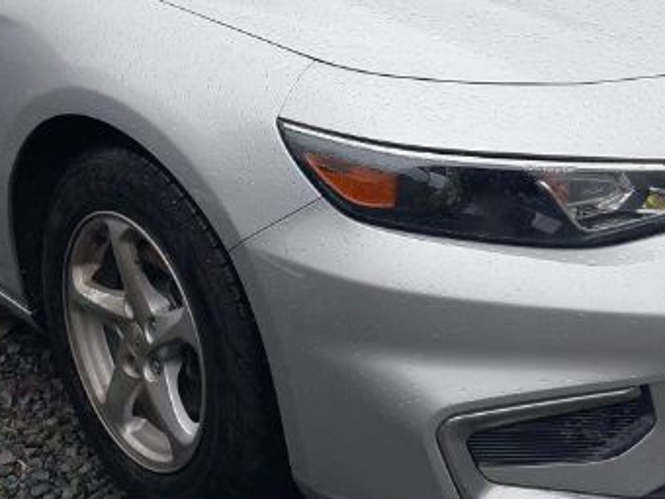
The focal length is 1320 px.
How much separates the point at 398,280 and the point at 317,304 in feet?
0.46

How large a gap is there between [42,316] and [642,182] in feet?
4.49

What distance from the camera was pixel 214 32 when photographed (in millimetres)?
2206

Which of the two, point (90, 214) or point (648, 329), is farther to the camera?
point (90, 214)

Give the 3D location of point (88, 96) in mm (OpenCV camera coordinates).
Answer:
(-437, -273, 2341)

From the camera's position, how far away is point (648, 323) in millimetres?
1923

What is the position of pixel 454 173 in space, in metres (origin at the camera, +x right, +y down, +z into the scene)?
(0.18, -0.11, 1.96)

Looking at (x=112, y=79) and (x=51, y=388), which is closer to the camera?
(x=112, y=79)

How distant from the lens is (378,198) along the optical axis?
1981 millimetres

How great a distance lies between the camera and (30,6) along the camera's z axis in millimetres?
2520

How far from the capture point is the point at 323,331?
203 cm

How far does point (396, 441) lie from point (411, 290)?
24 cm

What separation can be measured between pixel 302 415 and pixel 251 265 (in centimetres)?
25

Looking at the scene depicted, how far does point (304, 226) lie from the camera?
202cm

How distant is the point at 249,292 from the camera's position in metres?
2.12

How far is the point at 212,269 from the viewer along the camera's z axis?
7.09 feet

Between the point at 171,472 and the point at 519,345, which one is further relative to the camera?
the point at 171,472

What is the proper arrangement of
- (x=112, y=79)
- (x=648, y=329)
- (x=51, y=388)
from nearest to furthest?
(x=648, y=329)
(x=112, y=79)
(x=51, y=388)

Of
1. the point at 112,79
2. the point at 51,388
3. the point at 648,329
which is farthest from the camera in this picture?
the point at 51,388

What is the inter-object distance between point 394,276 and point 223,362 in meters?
0.40

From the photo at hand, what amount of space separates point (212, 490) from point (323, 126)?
73 cm

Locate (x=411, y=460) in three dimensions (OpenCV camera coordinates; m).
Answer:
(0.12, 0.32, 2.04)

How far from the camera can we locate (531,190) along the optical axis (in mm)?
1948
